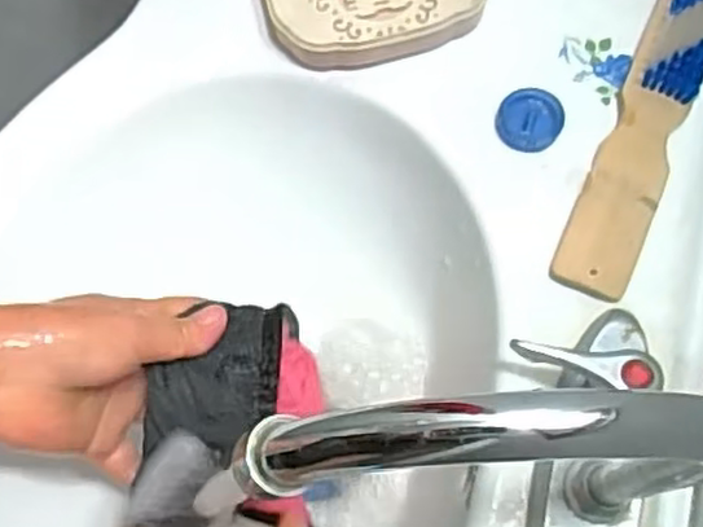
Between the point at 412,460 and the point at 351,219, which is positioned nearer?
the point at 412,460

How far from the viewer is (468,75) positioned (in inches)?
20.44

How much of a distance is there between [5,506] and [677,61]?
0.446 metres

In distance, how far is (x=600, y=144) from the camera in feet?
1.616

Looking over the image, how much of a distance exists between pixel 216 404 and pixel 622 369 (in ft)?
0.629

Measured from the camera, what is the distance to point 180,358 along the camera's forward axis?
42.7 centimetres

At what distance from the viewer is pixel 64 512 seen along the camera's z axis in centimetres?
50.3

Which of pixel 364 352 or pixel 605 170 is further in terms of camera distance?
pixel 364 352

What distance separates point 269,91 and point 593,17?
0.197 m

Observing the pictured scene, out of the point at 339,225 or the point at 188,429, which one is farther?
the point at 339,225

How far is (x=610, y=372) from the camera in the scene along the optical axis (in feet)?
1.325

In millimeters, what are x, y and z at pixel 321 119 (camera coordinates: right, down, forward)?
(-18, -88, 542)

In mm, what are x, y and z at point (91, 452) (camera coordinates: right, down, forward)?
(-128, 93, 428)

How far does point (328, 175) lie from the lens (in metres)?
0.568

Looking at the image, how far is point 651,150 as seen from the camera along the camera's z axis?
1.589 feet

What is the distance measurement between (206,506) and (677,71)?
343 millimetres

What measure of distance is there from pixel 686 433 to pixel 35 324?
27.6 cm

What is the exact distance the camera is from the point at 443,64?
52.3cm

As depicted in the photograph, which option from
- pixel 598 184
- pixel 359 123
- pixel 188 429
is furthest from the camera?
pixel 359 123

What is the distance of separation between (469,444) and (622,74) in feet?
1.192

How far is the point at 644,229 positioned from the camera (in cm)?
47.5

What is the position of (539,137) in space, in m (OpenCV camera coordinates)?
(0.106, -0.071, 0.498)

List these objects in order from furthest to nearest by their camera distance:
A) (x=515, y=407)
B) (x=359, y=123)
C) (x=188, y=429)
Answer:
1. (x=359, y=123)
2. (x=188, y=429)
3. (x=515, y=407)
